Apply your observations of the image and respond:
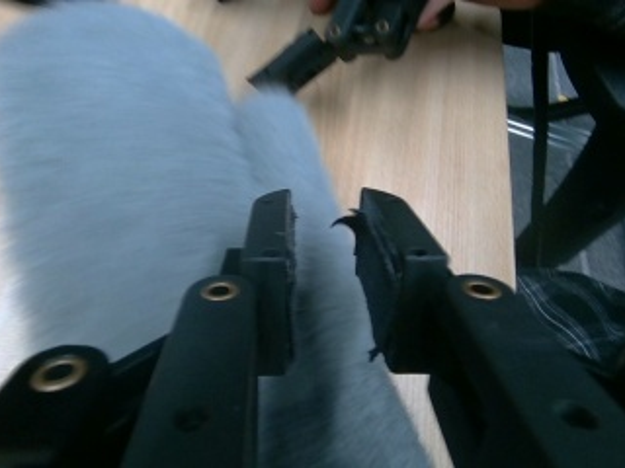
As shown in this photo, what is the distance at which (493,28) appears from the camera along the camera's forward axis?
0.297 m

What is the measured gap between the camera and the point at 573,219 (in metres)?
0.381

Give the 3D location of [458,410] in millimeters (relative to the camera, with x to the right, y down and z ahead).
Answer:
(24, 30, 72)

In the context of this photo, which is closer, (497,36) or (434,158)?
(434,158)

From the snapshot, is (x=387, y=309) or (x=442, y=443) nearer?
(x=387, y=309)

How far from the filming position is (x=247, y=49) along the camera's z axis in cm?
24.4

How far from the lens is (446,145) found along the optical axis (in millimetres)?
237

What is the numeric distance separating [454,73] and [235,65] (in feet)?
0.442

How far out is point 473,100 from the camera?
0.258m

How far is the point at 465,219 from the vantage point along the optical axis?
21.6cm

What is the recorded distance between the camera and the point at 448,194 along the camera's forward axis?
0.725 feet

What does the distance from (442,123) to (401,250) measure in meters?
0.182

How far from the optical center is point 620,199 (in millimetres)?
346

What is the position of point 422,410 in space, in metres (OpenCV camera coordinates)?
(0.043, 0.070, 0.169)

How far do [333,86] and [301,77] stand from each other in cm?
4.0

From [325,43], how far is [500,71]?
141mm

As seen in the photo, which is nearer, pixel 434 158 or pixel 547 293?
pixel 434 158
